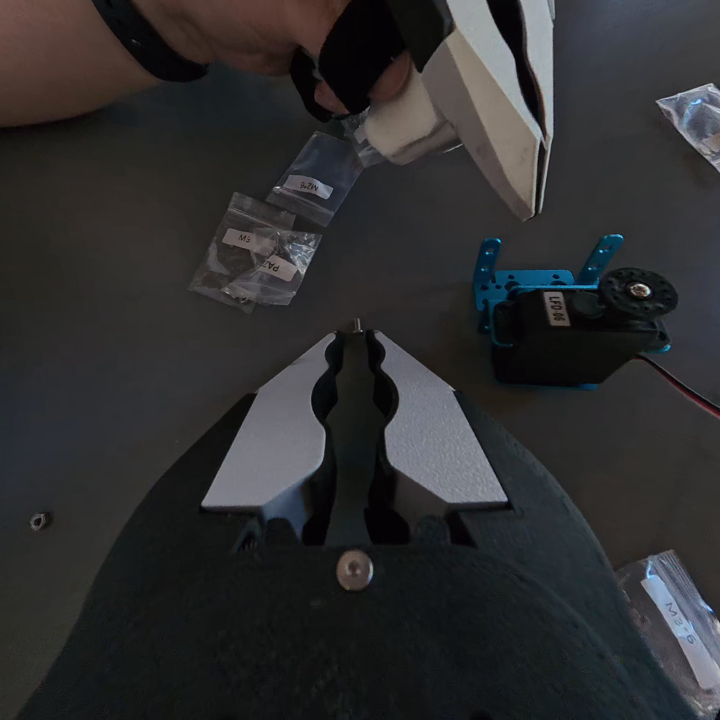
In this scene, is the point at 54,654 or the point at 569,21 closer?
the point at 54,654

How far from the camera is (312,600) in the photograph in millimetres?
47

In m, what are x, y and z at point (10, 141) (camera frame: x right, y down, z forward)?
(-0.240, -0.150, 0.207)

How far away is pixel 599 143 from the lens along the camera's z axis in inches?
7.01

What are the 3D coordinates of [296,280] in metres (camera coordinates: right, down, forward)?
(-0.032, -0.040, 0.151)

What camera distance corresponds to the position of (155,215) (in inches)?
7.26

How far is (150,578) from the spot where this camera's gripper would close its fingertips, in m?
0.118

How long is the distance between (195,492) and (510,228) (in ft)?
0.613

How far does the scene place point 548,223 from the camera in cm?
16.7

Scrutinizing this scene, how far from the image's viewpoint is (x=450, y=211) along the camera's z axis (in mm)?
173

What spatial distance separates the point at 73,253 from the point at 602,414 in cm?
30.0

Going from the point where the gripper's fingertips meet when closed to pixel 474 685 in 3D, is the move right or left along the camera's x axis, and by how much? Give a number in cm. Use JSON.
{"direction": "right", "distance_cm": 1.6}

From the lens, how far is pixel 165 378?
157 mm

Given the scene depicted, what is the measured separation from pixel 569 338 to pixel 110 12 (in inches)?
9.88

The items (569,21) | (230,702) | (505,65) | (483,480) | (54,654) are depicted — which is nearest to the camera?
(230,702)

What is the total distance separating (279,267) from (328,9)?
0.096 m

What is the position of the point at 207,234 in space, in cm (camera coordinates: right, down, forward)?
(-9.0, -7.4, 17.9)

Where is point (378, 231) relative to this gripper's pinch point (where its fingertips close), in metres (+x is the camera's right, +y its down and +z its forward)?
(0.012, -0.060, 0.019)

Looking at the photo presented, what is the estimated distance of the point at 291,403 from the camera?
91 millimetres

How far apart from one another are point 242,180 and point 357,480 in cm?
18.8

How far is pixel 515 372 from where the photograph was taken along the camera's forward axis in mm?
129

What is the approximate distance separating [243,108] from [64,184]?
0.414 feet

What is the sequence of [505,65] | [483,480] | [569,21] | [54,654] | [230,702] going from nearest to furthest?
[230,702]
[483,480]
[505,65]
[54,654]
[569,21]

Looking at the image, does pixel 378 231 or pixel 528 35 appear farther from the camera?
pixel 378 231

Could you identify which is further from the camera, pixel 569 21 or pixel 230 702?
pixel 569 21

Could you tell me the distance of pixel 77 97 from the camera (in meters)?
0.185

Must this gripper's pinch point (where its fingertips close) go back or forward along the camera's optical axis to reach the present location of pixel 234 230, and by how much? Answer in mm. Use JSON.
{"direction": "forward", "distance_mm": 24}
